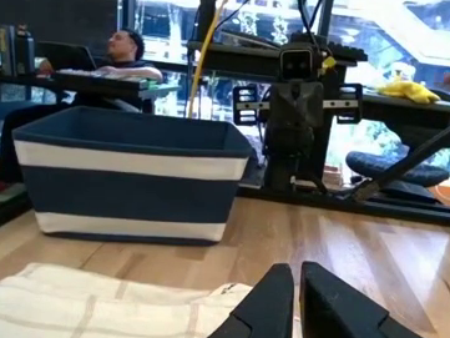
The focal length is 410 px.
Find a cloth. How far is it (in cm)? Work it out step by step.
Pixel: (400, 89)
Endpoints: (385, 85), (438, 98)
Apparent size = sqrt((438 - 385)^2 + (98 - 85)^2) = 55 px
Physical size: about 15.2 cm
Distance = focal length * physical size / apparent size = 410 * 15.2 / 55 = 113.3 cm
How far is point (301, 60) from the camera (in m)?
0.591
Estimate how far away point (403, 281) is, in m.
0.521
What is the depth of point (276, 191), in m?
0.771
